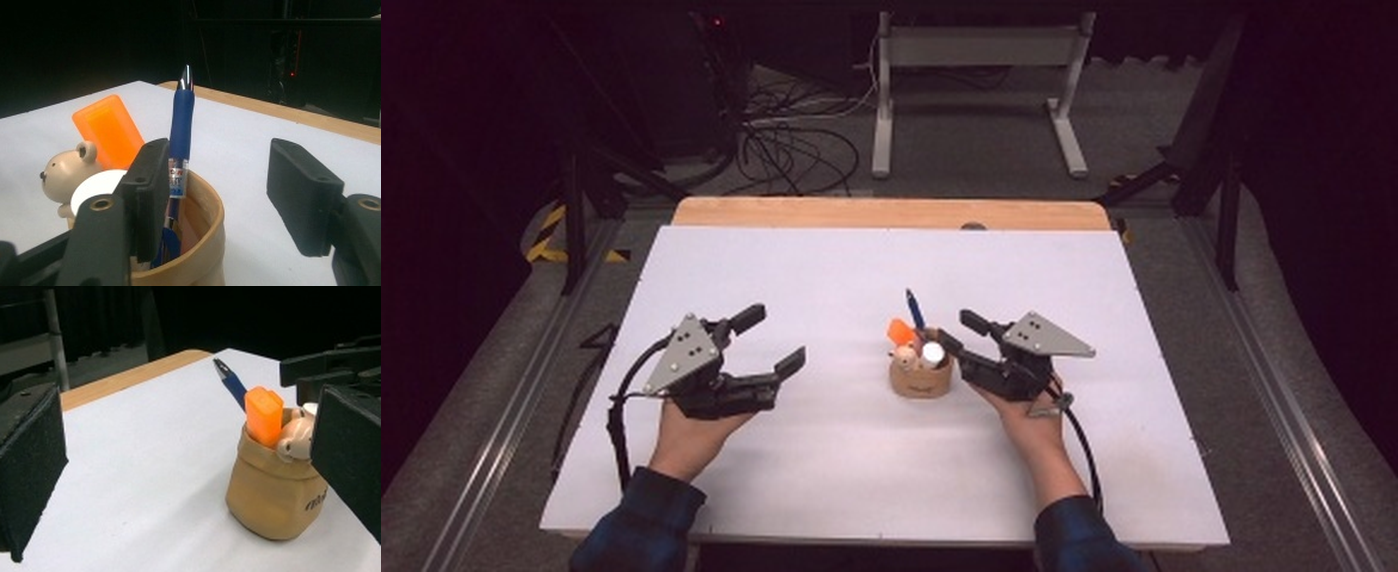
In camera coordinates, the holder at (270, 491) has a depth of 25.3 centimeters.
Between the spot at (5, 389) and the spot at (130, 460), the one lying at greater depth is the spot at (5, 389).
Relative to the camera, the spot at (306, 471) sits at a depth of 24.2 centimeters.
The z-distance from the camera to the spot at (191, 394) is 50.6 centimeters.
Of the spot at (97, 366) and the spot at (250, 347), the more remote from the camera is the spot at (97, 366).
